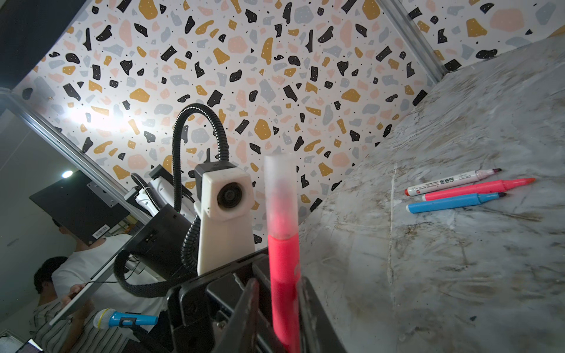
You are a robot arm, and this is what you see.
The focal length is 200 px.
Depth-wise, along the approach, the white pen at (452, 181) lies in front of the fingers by 21.3 cm.
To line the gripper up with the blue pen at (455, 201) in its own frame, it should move 26.3 cm to the right and 7.6 cm down.
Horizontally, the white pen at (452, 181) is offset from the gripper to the right.
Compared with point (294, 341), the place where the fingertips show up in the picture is higher.
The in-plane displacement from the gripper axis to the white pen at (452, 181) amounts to 28.2 cm to the right and 6.4 cm down.
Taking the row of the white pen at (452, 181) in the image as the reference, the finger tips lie below it.
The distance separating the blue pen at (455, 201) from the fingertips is 32.7 cm.
